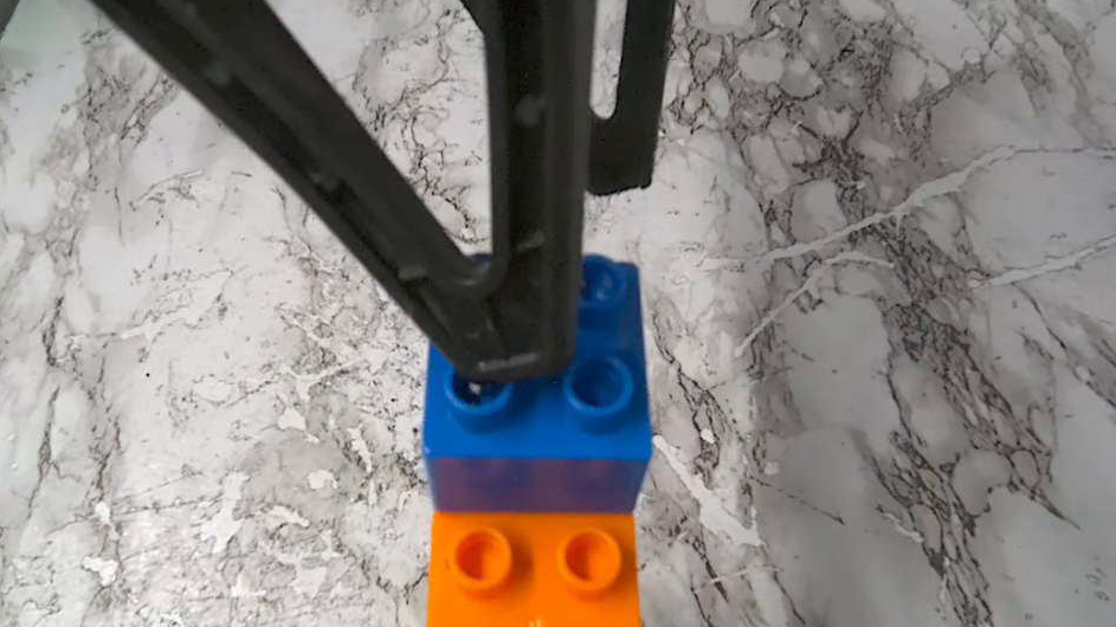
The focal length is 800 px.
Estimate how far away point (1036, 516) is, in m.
0.262
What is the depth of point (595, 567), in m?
0.115
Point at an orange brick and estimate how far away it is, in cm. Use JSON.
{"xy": [536, 609], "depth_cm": 11.2}
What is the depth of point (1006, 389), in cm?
28.6
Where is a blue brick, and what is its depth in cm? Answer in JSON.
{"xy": [536, 447], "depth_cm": 11.0}
